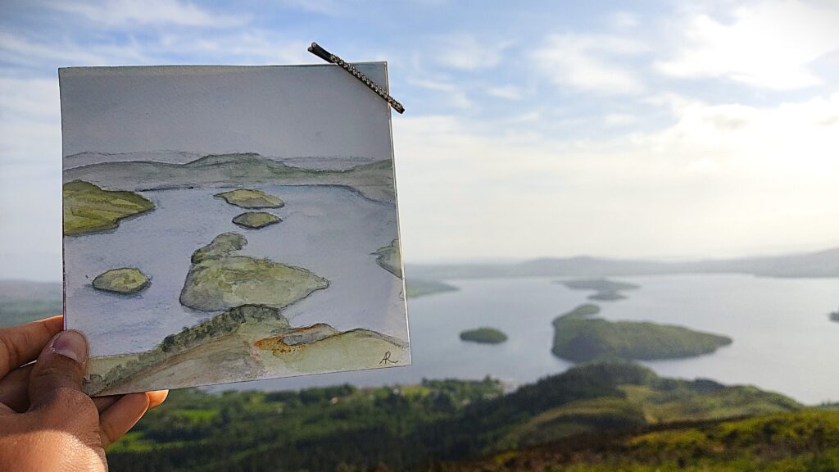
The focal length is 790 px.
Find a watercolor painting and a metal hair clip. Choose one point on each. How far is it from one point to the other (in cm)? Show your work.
Watercolor painting: pixel (230, 224), depth: about 33.1 cm
Metal hair clip: pixel (356, 74), depth: about 33.9 cm
Offset in the image plane: about 8.3 cm
Depth offset = 33.9 - 33.1 = 0.8 cm
Straight-line distance = sqrt(offset in the image plane^2 + depth offset^2) = sqrt(8.3^2 + 0.8^2) = 8.3 cm
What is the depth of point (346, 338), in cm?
33.0
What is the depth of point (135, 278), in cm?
32.0
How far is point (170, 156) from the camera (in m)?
0.330
